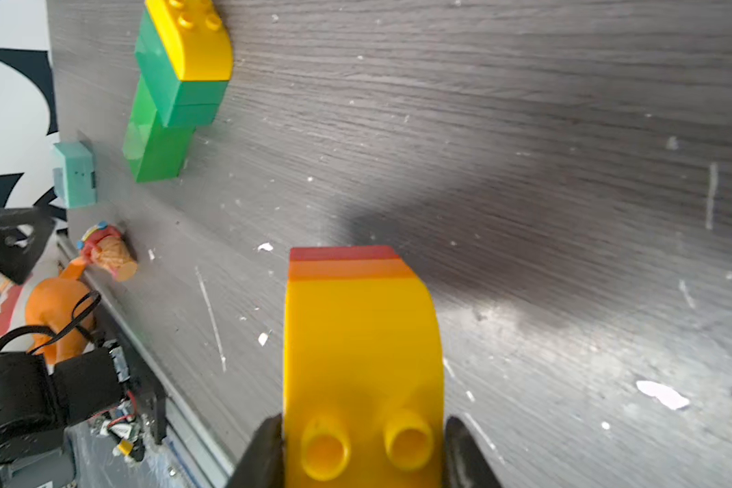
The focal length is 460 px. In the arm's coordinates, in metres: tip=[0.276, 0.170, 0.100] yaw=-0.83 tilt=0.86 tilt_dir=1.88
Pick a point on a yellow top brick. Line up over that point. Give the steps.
Yellow top brick: pixel (191, 28)
Spot straight below the gripper: (374, 438)
Offset right in the picture ≈ -0.213 m
Offset up in the picture ≈ 0.105 m
Picture right, in the arm's axes = (cos(yaw), sin(yaw)) = (cos(-0.83), sin(-0.83)) = (0.675, -0.738)
Picture up, in the arm's axes = (-sin(yaw), cos(yaw)) = (0.738, 0.675)
Move = offset right × picture right + offset up × picture up = -0.213 × (0.675, -0.738) + 0.105 × (0.738, 0.675) = (-0.066, 0.228) m
Goal = tip + move = (0.276, 0.170) + (-0.066, 0.228) = (0.210, 0.398) m
Distance to move = √((-0.066)² + 0.228²) = 0.237 m
Lined up already (within 0.02 m)? 0.237 ≥ 0.02, so no
